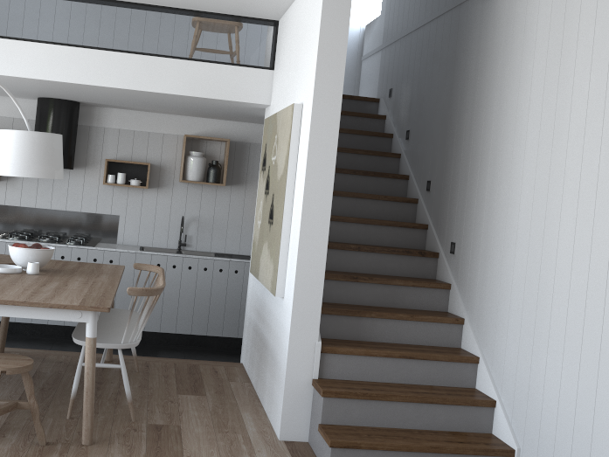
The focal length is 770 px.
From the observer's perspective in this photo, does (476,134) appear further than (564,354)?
Yes

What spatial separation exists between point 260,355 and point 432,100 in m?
2.36

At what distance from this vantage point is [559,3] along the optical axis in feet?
13.9

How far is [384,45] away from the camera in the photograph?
24.6ft

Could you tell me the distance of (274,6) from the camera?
18.9 feet

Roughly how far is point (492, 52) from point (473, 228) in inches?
45.2

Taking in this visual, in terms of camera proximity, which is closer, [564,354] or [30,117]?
[564,354]

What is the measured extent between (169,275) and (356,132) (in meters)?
2.31

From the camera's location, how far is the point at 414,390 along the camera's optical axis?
182 inches

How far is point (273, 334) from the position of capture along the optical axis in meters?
5.15

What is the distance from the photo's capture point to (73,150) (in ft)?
24.7

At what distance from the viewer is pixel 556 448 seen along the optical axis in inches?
156

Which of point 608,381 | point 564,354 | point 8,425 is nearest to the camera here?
point 608,381

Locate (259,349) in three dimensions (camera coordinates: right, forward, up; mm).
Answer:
(-332, 5680, -883)

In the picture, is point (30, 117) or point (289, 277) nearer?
point (289, 277)

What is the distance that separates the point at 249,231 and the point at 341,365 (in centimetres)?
369

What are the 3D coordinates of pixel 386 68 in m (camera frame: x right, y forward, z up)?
(0.78, 7.37, 1.53)

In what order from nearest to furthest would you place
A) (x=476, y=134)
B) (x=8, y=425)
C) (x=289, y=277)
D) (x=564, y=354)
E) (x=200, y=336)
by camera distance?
(x=564, y=354)
(x=8, y=425)
(x=289, y=277)
(x=476, y=134)
(x=200, y=336)

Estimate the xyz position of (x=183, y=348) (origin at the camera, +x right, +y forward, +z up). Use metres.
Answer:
(-1.17, 7.48, -1.15)

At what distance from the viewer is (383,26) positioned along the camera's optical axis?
25.0 feet

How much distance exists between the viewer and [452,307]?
5.31m

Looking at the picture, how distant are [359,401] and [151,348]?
3.39m

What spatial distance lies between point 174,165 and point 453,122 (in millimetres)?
3413
